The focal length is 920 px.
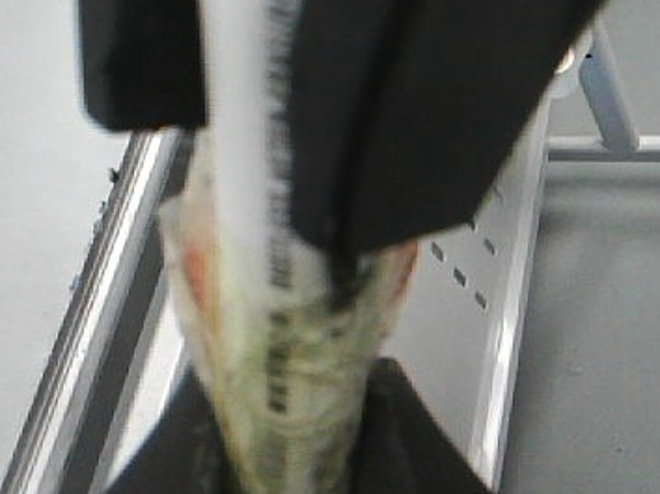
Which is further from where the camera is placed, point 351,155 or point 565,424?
point 565,424

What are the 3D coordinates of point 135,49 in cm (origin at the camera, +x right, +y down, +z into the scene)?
(-1.6, -1.6, 7.3)

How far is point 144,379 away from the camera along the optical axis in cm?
32.3

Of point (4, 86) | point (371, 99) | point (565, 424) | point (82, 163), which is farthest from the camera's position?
point (565, 424)

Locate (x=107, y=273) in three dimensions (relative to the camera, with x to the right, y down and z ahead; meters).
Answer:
(-0.071, 0.008, 0.293)

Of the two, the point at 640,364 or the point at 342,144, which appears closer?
the point at 342,144

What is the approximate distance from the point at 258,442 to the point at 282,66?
0.044 meters

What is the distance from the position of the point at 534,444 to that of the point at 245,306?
101.3cm

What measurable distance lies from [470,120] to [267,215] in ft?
0.059

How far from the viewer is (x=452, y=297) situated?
0.591 m

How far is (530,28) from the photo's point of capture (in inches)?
2.81

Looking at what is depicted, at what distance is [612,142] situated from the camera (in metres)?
1.061

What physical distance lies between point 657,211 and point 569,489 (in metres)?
0.337

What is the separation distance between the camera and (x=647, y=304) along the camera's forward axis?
3.506ft

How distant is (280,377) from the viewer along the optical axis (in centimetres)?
8.8

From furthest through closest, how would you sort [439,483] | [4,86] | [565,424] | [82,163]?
[565,424] → [82,163] → [4,86] → [439,483]

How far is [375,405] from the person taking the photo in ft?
0.327

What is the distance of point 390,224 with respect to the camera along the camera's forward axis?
0.074 m

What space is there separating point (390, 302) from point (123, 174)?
224mm

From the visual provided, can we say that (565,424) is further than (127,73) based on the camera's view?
Yes

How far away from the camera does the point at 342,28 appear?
0.196ft

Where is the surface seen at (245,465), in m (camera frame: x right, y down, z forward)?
(-0.009, 0.022, 0.098)
